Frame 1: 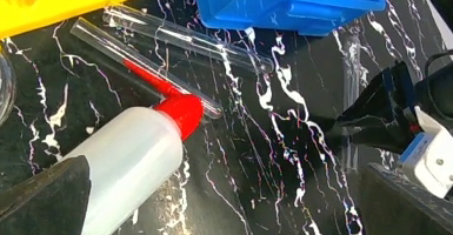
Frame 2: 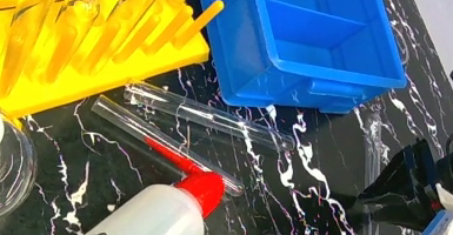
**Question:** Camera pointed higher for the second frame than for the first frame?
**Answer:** Yes.

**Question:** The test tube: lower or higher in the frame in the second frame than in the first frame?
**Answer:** Lower.

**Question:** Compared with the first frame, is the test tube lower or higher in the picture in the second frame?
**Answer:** Lower.

